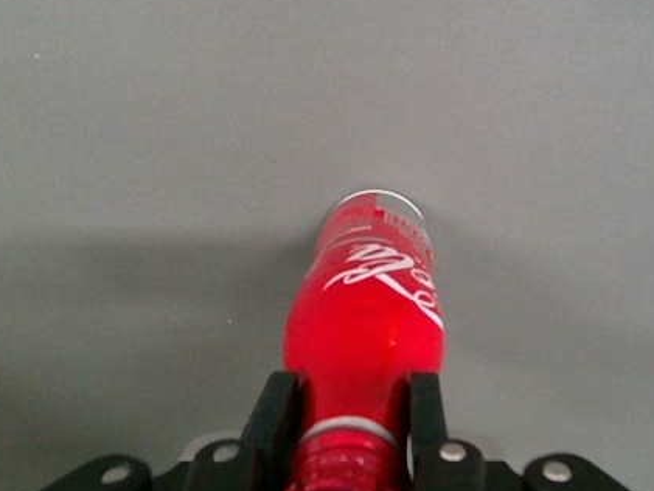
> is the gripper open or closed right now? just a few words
partly open, around an object
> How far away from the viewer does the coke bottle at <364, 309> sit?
about 0.167 m
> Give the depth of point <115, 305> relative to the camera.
about 0.313 m
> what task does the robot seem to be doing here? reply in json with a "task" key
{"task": "gripping or handling an item on a plain grey surface"}
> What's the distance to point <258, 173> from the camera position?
about 0.287 m
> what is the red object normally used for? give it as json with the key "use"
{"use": "holding a soft drink"}
